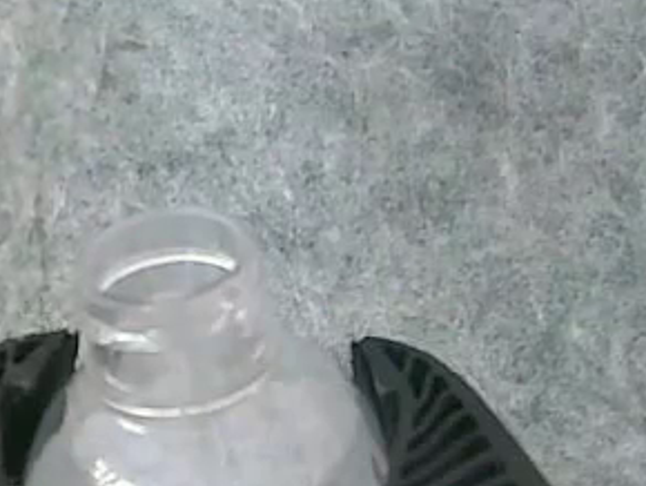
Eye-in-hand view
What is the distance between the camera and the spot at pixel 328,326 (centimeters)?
Looking through the camera, the spot at pixel 328,326 is about 21.7 centimeters away.
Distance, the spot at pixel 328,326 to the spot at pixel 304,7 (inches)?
Taking depth into account, the spot at pixel 328,326 and the spot at pixel 304,7 are 2.7 inches apart.
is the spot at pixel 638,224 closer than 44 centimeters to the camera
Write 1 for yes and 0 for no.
1
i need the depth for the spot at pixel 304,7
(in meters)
The camera sees the spot at pixel 304,7 at a depth of 0.218 meters.
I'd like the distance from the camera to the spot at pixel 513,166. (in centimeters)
The estimated depth of the spot at pixel 513,166 from the camera is 21.7 centimeters.
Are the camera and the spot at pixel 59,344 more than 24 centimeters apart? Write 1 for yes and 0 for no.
0
